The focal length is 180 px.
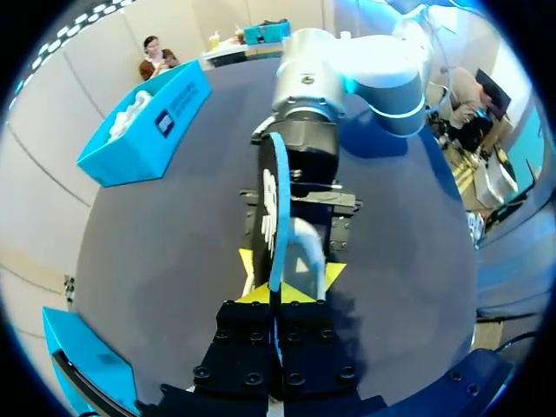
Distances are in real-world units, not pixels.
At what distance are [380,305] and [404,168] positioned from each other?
9.71 inches

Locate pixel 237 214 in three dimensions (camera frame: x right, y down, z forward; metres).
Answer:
(-0.060, 0.002, 0.279)

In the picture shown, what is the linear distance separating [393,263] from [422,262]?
5.6 centimetres

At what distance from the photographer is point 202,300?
227mm

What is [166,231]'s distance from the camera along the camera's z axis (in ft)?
0.925

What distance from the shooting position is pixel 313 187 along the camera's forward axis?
0.182 m

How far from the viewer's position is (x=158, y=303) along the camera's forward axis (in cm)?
22.8

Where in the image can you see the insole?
(276, 218)

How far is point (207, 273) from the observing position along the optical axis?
9.61 inches

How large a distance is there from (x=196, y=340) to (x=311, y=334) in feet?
0.751

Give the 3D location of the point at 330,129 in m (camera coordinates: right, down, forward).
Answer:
(0.043, -0.067, 0.132)

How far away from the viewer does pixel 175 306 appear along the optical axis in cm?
22.5

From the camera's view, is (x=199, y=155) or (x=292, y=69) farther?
(x=199, y=155)

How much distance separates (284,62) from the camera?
19.0 centimetres

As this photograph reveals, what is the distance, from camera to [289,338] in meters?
0.065

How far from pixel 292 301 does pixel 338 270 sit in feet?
0.331

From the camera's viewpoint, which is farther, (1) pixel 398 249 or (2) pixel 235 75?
(2) pixel 235 75

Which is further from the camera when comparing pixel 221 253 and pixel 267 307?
pixel 221 253
